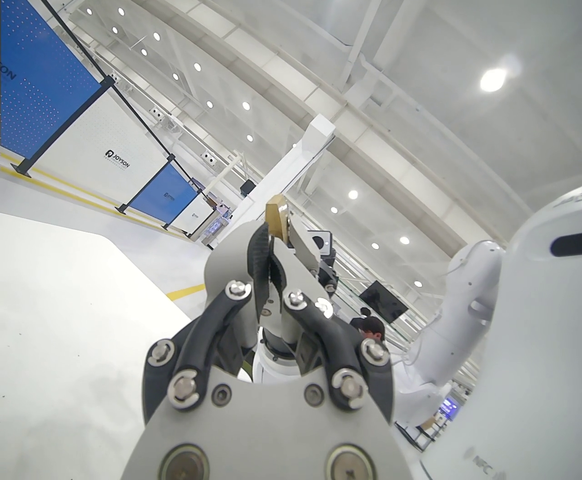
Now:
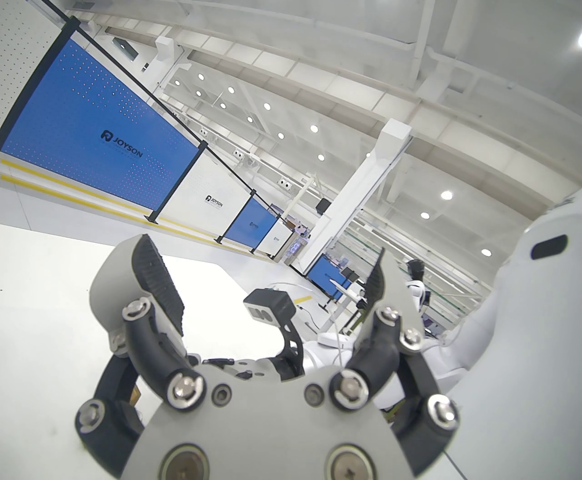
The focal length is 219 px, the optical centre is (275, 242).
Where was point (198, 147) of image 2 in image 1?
[101, 82]
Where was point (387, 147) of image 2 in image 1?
[312, 141]
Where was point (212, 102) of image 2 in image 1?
[131, 45]
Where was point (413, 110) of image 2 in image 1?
[339, 111]
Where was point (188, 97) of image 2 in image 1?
[100, 32]
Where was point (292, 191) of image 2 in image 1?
[216, 167]
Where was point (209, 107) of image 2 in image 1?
[127, 49]
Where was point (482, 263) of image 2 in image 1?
[371, 254]
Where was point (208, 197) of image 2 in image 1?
[109, 152]
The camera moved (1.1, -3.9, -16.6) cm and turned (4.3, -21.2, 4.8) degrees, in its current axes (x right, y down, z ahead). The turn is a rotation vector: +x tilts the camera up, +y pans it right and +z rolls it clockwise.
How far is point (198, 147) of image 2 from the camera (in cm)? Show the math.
Match in image 1: (101, 82)
Lens distortion: too large to triangulate
Depth ≈ 260.9 cm
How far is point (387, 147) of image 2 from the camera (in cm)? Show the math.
Match in image 1: (312, 141)
Lens distortion: small
Without the rotation = (312, 141) rotated by (-4.3, 21.2, -4.8) degrees = (393, 142)
Shift in x = 393 − 387 = 6 px, too small to triangulate
Depth ≈ 469.9 cm
